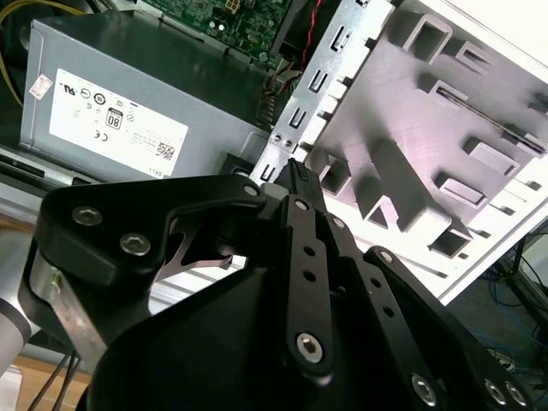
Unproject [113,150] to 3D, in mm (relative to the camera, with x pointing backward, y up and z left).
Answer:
(-212, 34, 100)

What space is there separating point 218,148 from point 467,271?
1.365ft

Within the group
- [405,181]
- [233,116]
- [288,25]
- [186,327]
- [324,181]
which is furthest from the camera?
[324,181]

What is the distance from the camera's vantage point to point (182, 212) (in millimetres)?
92

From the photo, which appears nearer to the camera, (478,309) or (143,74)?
(143,74)

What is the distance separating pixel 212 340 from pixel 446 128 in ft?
1.189

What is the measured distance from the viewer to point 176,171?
21.9cm

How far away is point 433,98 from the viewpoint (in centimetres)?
33.6

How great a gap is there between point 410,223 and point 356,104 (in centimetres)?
14.9

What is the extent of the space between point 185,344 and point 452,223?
39.4cm

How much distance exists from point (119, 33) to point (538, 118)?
0.392m

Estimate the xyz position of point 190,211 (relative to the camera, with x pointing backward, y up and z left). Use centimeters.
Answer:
(-9.4, -0.2, 2.3)

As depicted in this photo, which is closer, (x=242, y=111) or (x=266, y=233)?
(x=266, y=233)

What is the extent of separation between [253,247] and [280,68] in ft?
0.720

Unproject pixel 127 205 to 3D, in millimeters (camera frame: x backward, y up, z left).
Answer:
(-84, 0, 36)

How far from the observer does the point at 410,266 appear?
46.3 cm

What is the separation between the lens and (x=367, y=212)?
0.368 m

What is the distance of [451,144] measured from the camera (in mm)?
361

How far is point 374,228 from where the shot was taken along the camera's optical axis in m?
0.430

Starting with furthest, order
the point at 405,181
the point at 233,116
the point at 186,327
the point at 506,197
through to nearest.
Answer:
the point at 506,197
the point at 405,181
the point at 233,116
the point at 186,327

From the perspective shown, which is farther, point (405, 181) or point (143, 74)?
point (405, 181)

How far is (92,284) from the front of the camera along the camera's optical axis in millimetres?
71

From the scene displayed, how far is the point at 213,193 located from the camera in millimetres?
104
